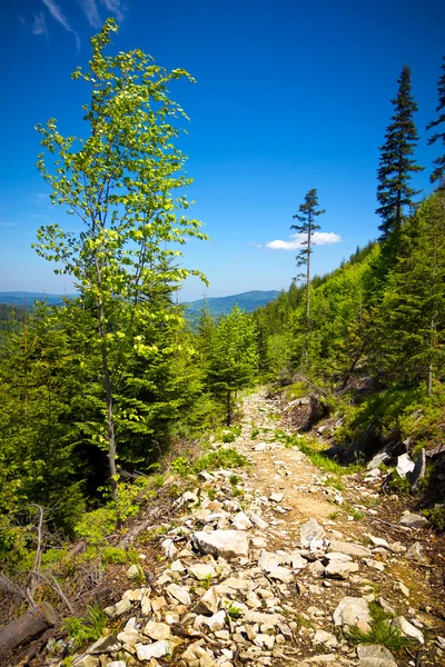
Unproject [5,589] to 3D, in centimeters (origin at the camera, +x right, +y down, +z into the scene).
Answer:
(-306, 361, 453)

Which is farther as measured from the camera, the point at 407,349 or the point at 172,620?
the point at 407,349

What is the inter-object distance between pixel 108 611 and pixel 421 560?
4862 millimetres

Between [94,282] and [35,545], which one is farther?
[35,545]

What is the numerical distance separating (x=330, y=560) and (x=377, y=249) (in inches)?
2404

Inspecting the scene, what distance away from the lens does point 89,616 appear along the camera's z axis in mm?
3889

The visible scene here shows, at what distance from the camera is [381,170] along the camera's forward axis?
2830 centimetres

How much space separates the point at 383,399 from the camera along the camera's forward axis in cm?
1241

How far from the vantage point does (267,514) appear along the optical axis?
6777 mm

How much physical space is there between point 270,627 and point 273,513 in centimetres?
313

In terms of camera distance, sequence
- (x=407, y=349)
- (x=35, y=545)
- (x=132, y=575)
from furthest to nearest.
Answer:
(x=407, y=349) > (x=35, y=545) > (x=132, y=575)

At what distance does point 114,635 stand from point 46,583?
1539 millimetres

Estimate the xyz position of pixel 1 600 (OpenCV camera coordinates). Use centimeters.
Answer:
(-293, 354, 427)

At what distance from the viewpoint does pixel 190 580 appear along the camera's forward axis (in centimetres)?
460

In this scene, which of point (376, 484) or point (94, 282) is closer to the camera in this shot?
point (94, 282)

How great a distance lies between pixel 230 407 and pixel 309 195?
61.0 ft

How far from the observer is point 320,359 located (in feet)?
94.2

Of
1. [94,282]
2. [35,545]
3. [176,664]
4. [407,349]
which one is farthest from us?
[407,349]

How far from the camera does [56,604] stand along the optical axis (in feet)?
14.1

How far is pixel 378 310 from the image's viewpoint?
1755 centimetres

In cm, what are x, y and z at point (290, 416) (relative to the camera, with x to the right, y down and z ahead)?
(423, 513, 1994)

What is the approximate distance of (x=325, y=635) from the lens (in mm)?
3730

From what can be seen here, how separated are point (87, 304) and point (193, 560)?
16.2ft
